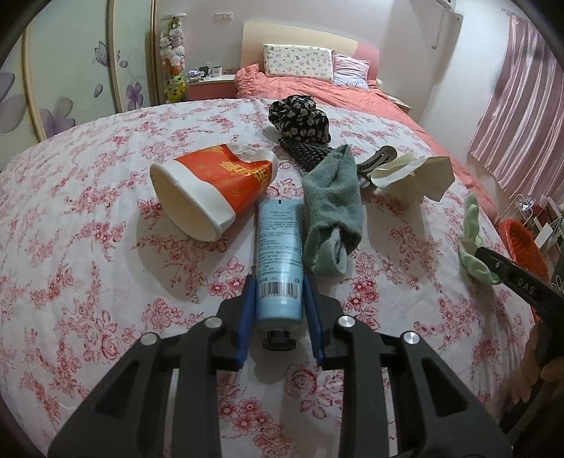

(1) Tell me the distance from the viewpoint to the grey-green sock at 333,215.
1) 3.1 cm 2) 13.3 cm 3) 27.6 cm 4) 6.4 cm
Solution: 2
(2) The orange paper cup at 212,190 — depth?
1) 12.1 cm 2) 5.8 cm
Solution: 1
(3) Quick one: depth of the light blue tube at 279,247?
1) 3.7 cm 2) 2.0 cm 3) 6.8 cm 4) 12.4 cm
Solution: 4
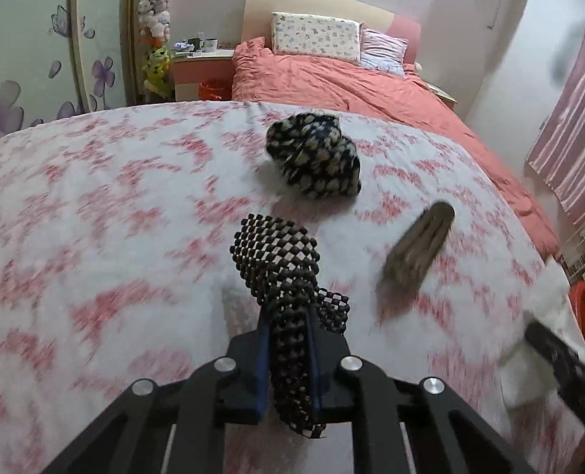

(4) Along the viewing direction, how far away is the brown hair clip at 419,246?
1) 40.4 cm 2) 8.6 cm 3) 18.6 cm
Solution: 3
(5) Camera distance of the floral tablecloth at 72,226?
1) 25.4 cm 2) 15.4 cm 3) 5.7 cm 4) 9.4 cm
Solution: 2
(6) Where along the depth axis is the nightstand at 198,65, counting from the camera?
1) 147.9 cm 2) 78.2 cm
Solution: 1
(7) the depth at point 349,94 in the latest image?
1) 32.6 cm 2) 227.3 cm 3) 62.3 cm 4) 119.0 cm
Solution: 4
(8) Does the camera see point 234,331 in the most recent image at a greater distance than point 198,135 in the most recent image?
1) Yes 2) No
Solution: 2
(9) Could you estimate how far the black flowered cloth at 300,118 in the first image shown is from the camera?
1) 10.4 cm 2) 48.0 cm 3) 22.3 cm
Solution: 3
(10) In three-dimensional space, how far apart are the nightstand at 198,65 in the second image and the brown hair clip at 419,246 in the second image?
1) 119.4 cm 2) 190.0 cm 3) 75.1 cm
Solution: 2
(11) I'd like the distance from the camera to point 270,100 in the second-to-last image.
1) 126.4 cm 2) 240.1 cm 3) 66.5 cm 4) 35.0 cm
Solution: 4
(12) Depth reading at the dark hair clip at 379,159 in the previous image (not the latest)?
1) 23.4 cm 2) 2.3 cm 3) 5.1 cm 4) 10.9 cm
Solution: 1
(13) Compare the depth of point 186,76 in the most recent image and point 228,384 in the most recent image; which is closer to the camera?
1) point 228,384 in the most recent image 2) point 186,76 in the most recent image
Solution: 1
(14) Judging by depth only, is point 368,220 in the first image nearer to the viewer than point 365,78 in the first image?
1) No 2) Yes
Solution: 2
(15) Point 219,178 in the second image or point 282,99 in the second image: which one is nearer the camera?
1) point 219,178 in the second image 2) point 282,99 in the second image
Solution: 1
